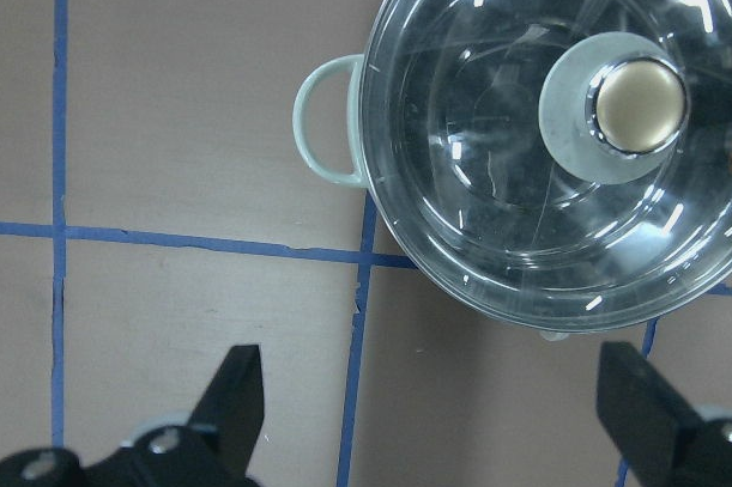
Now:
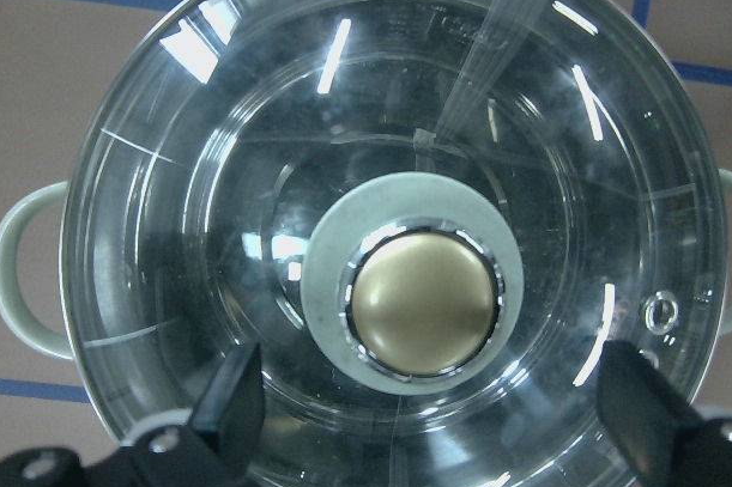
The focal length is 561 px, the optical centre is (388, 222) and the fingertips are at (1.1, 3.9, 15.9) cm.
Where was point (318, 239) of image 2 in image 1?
[552, 81]
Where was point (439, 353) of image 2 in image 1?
[653, 135]
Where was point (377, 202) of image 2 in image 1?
[593, 51]
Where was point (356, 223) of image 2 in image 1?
[579, 66]
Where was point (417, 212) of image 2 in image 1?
[624, 54]
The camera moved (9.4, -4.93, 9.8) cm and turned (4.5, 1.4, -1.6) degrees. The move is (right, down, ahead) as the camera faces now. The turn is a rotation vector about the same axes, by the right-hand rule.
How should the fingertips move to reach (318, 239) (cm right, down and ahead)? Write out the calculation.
Match in image 1: (552, 81)
Lens distortion: small
Without the rotation = (552, 81) rotated by (-4.5, -1.4, 1.6) degrees = (538, 132)
Disparity in x = 538 - 318 = 220 px
Pixels from centre = 538 - 388 = 150 px
Depth = (focal length * move right - pixels from centre * move ahead) / disparity = (561 * 9.4 - 150 * 9.8) / 220 = (5273.4 - 1470) / 220 = 3803.4 / 220 = 17.3 cm
Right of the camera = (x - centre x) * depth / focal length = (318 - 388) * 17.3 / 561 = -2.2 cm
Down from the camera = (y - centre y) * depth / focal length = (239 - 222) * 17.3 / 561 = 0.5 cm
From the fingertips = (right, down, depth) - fingertips = (-2.2, 0.5, 17.3) - (1.1, 3.9, 15.9) = (-3.3, -3.4, 1.4) cm
Would the fingertips close on that exact spot? no
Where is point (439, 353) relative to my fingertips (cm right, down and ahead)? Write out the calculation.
Match in image 1: (653, 135)
Lens distortion: small
Without the rotation = (653, 135) rotated by (-4.5, -1.4, 1.6) degrees = (636, 187)
Disparity in x = 636 - 439 = 197 px
Pixels from centre = 636 - 388 = 248 px
Depth = (focal length * move right - pixels from centre * move ahead) / disparity = (561 * 9.4 - 248 * 9.8) / 197 = (5273.4 - 2430.4) / 197 = 2843 / 197 = 14.4 cm
Right of the camera = (x - centre x) * depth / focal length = (439 - 388) * 14.4 / 561 = 1.3 cm
Down from the camera = (y - centre y) * depth / focal length = (353 - 222) * 14.4 / 561 = 3.4 cm
From the fingertips = (right, down, depth) - fingertips = (1.3, 3.4, 14.4) - (1.1, 3.9, 15.9) = (0.2, -0.5, -1.5) cm
Would the fingertips close on that exact spot? yes
